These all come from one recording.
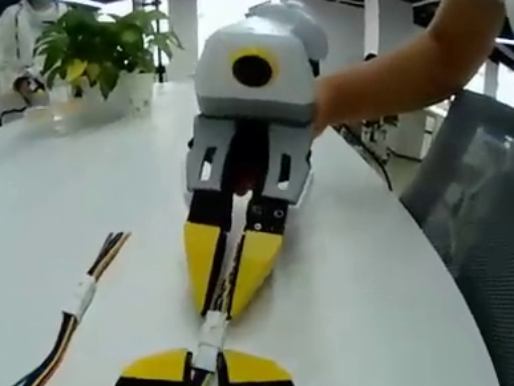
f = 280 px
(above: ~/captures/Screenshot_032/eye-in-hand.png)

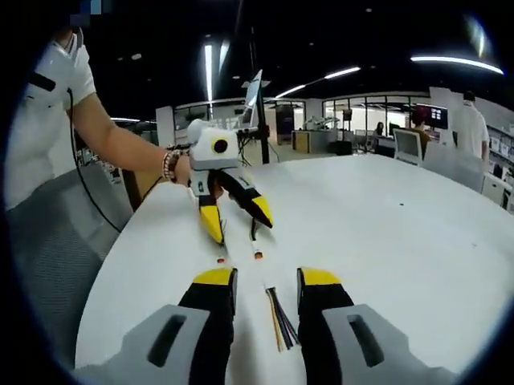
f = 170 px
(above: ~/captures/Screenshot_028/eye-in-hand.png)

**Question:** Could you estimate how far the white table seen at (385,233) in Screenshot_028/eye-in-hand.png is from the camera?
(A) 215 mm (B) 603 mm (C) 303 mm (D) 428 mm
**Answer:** A

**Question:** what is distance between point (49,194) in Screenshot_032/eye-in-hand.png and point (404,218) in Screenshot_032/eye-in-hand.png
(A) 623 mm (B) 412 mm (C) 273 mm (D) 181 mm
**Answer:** B

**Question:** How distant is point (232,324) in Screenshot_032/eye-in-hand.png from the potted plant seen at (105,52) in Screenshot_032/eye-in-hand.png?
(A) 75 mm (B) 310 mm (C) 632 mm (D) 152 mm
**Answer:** C

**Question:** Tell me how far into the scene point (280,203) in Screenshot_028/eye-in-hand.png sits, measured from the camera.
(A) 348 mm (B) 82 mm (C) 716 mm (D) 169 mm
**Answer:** A

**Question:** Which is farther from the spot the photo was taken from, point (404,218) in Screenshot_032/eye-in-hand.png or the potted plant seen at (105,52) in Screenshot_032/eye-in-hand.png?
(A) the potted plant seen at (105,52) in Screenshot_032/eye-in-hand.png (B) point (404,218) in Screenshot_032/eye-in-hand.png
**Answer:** A

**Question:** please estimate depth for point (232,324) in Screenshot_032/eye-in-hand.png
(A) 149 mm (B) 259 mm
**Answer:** A

